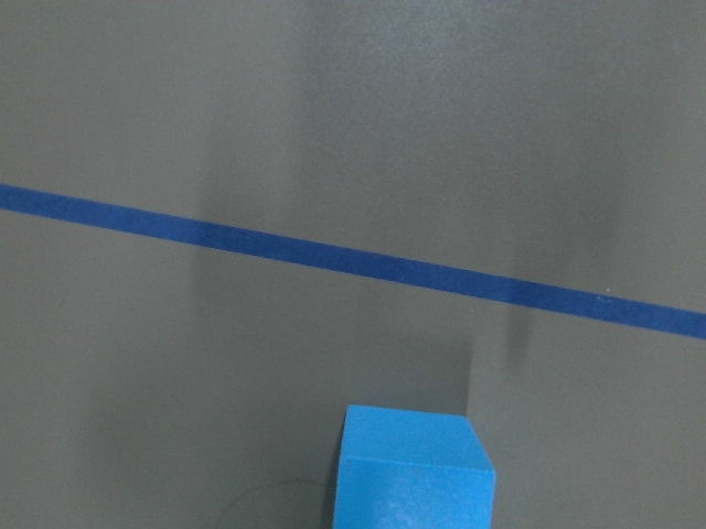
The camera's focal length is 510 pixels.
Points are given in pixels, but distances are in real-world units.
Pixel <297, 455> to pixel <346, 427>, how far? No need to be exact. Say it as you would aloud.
Forty-one millimetres.
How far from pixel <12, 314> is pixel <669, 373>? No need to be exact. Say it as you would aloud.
Two hundred seventy millimetres.
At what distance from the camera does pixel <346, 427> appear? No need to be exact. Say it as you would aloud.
One hundred eighty-five millimetres.
